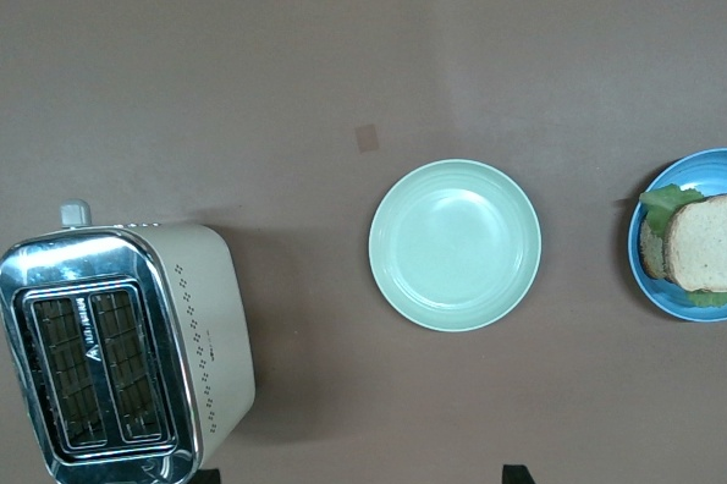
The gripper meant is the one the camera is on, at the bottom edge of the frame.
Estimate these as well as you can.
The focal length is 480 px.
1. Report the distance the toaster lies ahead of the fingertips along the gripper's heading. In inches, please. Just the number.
10.6
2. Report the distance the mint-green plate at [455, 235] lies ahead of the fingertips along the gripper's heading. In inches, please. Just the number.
16.0
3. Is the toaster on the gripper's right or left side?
left
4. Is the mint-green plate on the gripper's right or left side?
right
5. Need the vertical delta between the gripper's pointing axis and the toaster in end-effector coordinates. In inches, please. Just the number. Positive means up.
0.9
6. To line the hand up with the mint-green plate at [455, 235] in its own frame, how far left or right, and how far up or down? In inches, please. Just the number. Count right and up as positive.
(3.2, 4.0)
